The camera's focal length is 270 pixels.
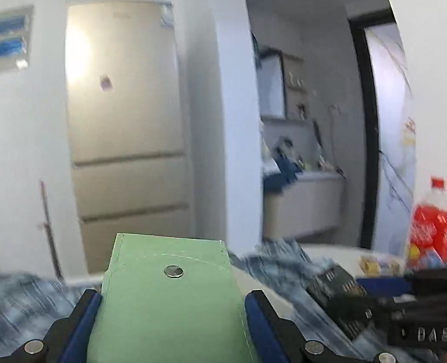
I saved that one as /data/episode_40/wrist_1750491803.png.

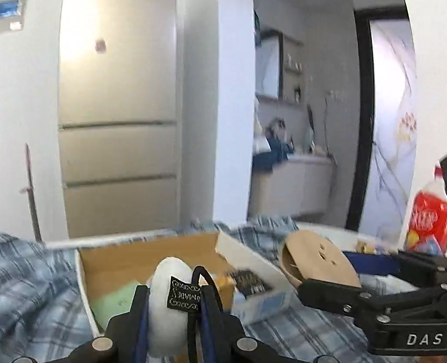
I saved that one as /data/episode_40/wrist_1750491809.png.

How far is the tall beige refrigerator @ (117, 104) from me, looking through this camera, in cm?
103.9 centimeters
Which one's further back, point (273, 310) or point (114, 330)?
point (273, 310)
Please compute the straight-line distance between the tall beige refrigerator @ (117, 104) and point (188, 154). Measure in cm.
72.8 centimeters
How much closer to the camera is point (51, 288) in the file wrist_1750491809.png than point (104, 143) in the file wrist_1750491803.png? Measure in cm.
79.6 centimeters
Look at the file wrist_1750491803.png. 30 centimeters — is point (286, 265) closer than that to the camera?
no
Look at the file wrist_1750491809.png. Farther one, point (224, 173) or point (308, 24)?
point (308, 24)
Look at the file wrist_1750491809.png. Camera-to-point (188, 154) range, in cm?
171.9 centimeters
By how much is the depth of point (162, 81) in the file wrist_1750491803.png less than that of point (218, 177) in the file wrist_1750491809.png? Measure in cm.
28.1 centimeters
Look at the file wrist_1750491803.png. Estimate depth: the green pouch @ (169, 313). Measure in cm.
10.6 centimeters
